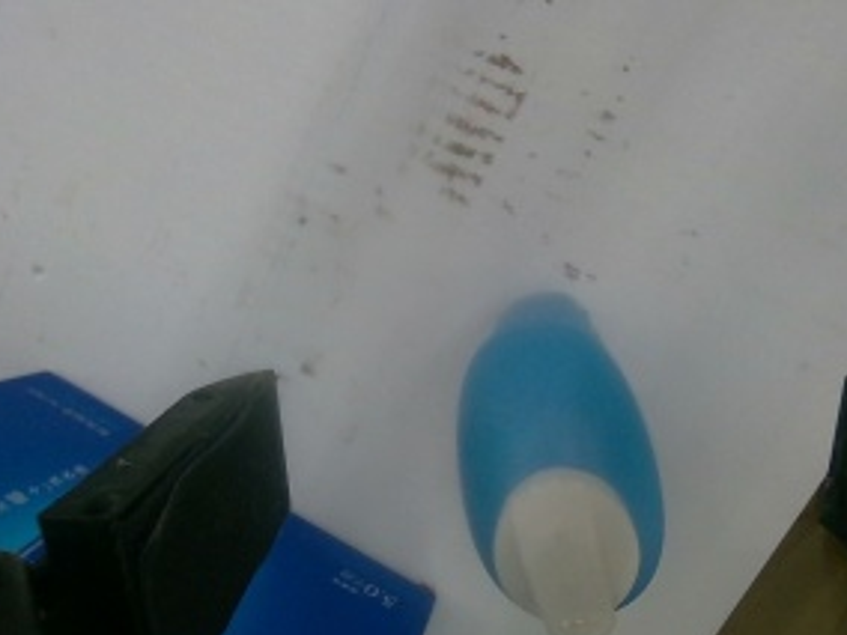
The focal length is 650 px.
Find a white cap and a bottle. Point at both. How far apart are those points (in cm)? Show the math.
White cap: at (565, 541), depth ≈ 13.9 cm
Bottle: at (556, 460), depth ≈ 15.9 cm
Gap across the image ≈ 1.4 cm
Depth gap = 15.9 - 13.9 = 2.0 cm
Total distance = √(gap across the image² + depth gap²) = √(1.4² + 2.0²) = 2.4 cm
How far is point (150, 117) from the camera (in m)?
0.326
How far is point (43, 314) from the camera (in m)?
0.347
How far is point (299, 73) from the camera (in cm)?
31.6
